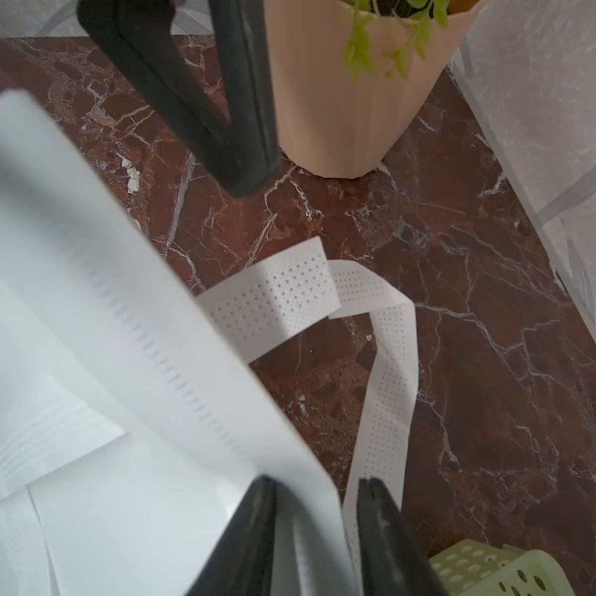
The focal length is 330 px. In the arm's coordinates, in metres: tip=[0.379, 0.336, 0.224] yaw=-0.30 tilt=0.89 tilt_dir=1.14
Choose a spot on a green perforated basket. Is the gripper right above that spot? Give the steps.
Green perforated basket: pixel (480, 569)
Where the gripper would land: (317, 491)
Error right in the image ≈ 0.137 m
Error up in the image ≈ -0.056 m
Image right, in the arm's axes = (cos(yaw), sin(yaw)) = (cos(-0.30), sin(-0.30)) = (0.955, -0.296)
Image up, in the arm's axes = (-sin(yaw), cos(yaw)) = (0.296, 0.955)
Move = error right × image right + error up × image up = 0.137 × (0.955, -0.296) + (-0.056) × (0.296, 0.955) = (0.114, -0.094) m
New position = tip + move = (0.379, 0.336) + (0.114, -0.094) = (0.493, 0.242) m
Length of the move = √(0.114² + (-0.094)²) = 0.148 m
Lined up (within 0.02 m)? 0.148 ≥ 0.02, so no
